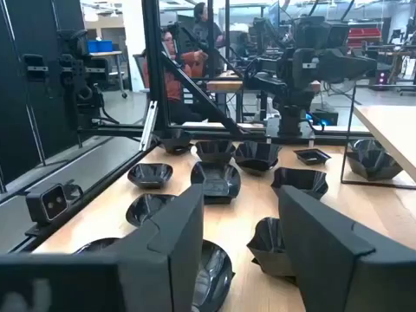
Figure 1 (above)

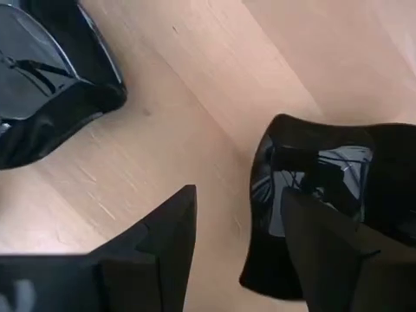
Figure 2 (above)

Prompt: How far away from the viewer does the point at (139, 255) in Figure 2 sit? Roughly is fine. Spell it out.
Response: six centimetres

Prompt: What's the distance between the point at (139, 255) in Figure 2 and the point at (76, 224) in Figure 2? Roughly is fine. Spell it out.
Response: thirteen centimetres

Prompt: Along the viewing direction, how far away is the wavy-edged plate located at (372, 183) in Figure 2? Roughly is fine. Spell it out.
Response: twelve centimetres

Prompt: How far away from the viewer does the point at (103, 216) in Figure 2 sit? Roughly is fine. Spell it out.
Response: sixteen centimetres

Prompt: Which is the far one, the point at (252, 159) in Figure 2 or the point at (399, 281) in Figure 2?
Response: the point at (252, 159) in Figure 2

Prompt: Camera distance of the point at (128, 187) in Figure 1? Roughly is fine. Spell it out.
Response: fifty-seven centimetres

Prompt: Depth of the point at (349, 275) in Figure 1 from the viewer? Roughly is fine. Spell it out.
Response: six centimetres

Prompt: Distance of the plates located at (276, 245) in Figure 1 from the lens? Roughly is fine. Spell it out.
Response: thirty-four centimetres

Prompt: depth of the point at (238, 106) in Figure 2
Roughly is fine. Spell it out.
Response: fifteen centimetres

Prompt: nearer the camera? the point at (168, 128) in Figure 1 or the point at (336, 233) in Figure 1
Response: the point at (336, 233) in Figure 1

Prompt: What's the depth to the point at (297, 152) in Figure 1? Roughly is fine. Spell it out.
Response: sixty-nine centimetres

